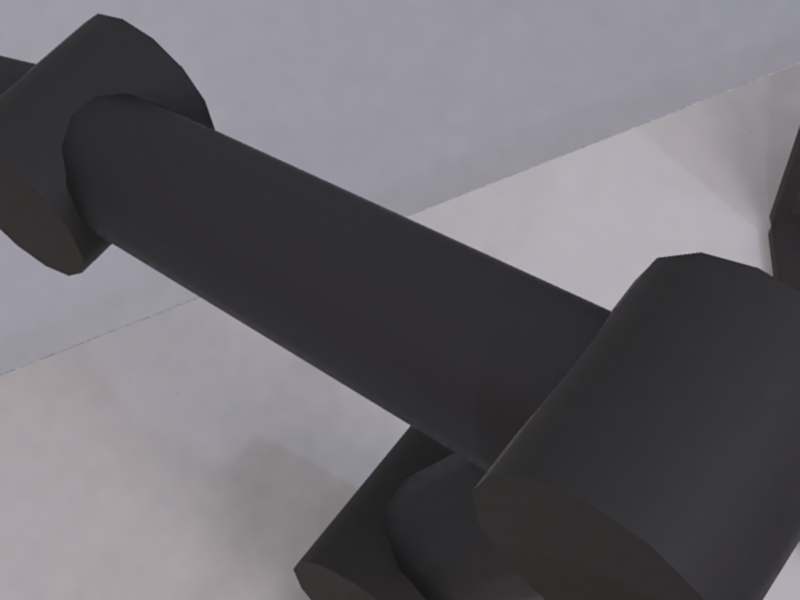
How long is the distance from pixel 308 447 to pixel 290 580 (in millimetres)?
77

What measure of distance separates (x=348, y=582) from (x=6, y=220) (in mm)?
249

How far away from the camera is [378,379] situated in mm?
470

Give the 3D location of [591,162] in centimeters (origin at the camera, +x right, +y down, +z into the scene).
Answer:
(12.1, -8.7, 86.2)

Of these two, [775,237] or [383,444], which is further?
[775,237]

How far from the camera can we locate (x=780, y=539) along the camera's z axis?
0.384 metres

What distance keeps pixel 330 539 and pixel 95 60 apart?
0.808 ft

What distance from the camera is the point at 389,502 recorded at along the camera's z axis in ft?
1.925

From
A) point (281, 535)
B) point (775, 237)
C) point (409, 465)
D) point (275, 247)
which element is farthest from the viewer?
point (775, 237)

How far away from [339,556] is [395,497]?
1.35 inches

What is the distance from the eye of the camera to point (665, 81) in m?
1.833

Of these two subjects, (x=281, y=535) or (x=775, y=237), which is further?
(x=775, y=237)

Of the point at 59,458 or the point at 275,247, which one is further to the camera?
the point at 59,458

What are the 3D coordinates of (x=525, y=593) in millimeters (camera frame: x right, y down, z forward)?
(46, 107, 496)

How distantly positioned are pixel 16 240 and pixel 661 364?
1.285 ft

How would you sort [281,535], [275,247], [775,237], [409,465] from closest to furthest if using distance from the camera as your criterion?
[275,247] < [409,465] < [281,535] < [775,237]

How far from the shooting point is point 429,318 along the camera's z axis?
452mm

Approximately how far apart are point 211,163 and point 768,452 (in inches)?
10.57

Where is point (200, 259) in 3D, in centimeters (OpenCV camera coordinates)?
(-7.9, -1.6, 53.8)

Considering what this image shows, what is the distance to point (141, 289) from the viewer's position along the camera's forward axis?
64.65 inches

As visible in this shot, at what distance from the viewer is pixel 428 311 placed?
45.3 centimetres

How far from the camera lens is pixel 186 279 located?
0.556 m

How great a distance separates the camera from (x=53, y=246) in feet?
2.115
